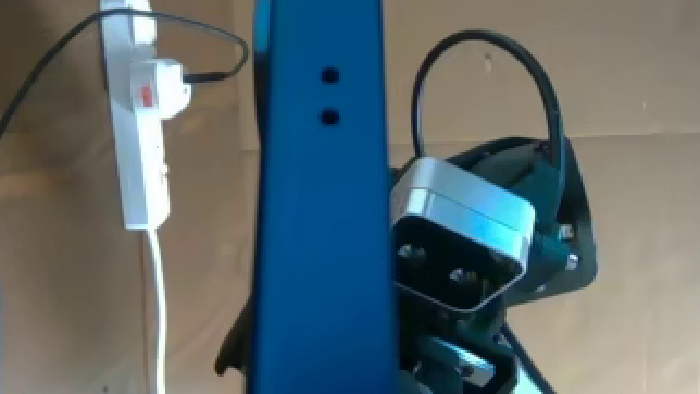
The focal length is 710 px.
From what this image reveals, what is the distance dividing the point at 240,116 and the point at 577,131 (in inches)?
18.82

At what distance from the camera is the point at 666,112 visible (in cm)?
94.4

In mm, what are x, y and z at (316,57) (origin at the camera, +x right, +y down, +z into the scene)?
(-4, -17, 86)

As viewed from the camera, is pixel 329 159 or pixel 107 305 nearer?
pixel 329 159

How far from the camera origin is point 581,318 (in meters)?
1.03

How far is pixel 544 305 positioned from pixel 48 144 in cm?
74.7

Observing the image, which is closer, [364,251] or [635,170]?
[364,251]

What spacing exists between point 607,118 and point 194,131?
54.9 cm

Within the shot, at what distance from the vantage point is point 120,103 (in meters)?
0.60

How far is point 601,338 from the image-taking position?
3.376 ft

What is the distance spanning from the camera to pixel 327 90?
84 mm

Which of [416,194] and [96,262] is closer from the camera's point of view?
[416,194]

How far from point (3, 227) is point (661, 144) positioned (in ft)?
2.70

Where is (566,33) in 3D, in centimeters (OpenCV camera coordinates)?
(29.1, -22.0, 94.1)

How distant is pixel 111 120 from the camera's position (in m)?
0.61

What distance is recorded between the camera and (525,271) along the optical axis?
21.5 cm

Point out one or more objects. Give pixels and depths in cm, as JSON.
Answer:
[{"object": "phone", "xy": [320, 181], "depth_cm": 7.8}, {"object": "socket", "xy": [140, 127], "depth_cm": 60.9}]

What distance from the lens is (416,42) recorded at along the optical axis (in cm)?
97.5
